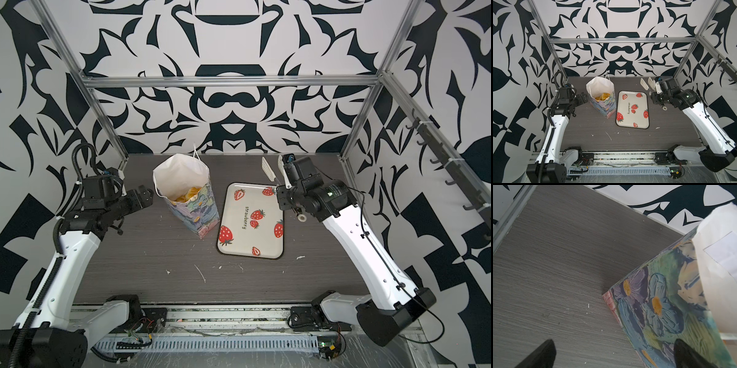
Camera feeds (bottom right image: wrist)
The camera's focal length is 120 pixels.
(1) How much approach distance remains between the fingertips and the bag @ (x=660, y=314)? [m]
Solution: Roughly 0.04 m ahead of the tips.
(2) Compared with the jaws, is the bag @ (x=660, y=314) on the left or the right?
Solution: right
